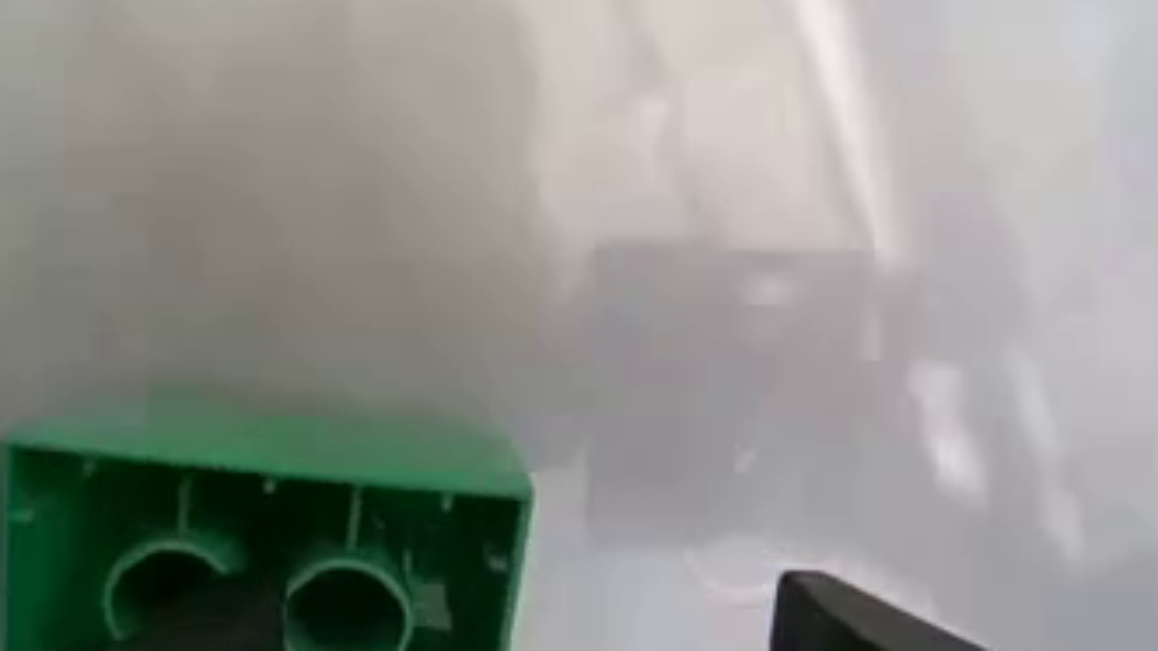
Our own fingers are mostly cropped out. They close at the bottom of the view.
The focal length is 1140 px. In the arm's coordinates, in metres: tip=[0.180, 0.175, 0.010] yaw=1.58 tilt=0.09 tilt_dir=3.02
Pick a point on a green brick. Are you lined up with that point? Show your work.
Green brick: pixel (348, 621)
Spot straight below the gripper: (520, 564)
Gap right in the image ≈ -0.017 m
Gap up in the image ≈ 0.001 m
Image right, in the arm's axes = (cos(yaw), sin(yaw)) = (cos(1.58), sin(1.58)) = (-0.009, 1.000)
Image up, in the arm's axes = (-sin(yaw), cos(yaw)) = (-1.000, -0.009)
Move = gap right × image right + gap up × image up = -0.017 × (-0.009, 1.000) + 0.001 × (-1.000, -0.009) = (-0.001, -0.017) m
Target = tip + move = (0.180, 0.175) + (-0.001, -0.017) = (0.179, 0.158) m
Distance to move = √((-0.001)² + (-0.017)²) = 0.017 m
Lined up (within 0.02 m)? 0.017 < 0.02, so yes
